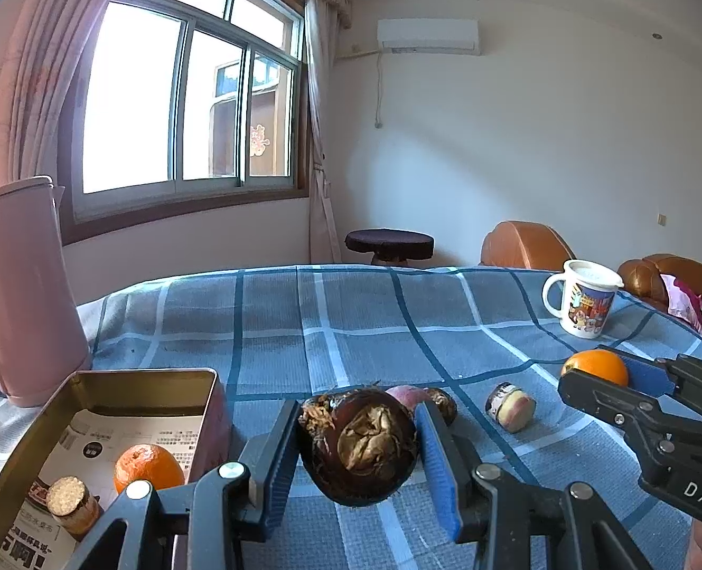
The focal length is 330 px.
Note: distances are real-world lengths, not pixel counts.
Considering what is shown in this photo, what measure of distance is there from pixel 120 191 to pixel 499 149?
2.456 meters

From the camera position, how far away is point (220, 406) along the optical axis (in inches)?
7.85

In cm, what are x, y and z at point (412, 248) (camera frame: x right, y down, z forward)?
(40.7, -24.6, 214.0)

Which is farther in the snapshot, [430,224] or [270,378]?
[430,224]

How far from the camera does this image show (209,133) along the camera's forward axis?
149.3cm

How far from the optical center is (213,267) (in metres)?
1.535

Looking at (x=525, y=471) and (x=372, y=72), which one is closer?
(x=525, y=471)

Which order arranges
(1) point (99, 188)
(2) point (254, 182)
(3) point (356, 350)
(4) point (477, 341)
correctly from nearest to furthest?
1. (3) point (356, 350)
2. (4) point (477, 341)
3. (1) point (99, 188)
4. (2) point (254, 182)

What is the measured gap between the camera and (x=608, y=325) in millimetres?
397

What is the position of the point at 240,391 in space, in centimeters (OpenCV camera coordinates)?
(-10.1, 9.4, 26.9)

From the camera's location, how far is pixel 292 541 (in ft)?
0.441

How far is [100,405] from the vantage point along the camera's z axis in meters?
0.210

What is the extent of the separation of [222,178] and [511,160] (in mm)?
2050

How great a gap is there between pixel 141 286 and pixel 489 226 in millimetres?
2493

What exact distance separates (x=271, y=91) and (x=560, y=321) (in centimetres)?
227.8

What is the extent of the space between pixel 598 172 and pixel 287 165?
8.105 feet

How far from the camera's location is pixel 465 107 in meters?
2.170

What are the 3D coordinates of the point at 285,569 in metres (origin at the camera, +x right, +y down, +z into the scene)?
(-0.035, 0.144, 0.117)

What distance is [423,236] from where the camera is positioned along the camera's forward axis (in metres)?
2.280

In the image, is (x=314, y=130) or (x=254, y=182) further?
(x=314, y=130)

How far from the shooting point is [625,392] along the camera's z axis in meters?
0.096

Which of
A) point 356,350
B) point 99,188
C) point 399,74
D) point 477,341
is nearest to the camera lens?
point 356,350

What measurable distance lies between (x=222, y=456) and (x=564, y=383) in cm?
20.7
